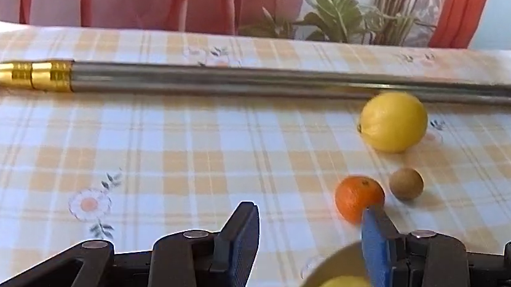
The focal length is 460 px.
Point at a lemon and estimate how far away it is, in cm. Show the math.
Position in the image: (393, 120)
Edge pixels: (359, 122), (427, 122)
Apparent size = 427 − 359 = 68 px
True size ≈ 6.1 cm
Depth = focal length × true size / apparent size = 460 × 6.1 / 68 = 41.3 cm
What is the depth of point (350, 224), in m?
0.338
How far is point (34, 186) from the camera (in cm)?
29.6
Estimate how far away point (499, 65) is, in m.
0.640
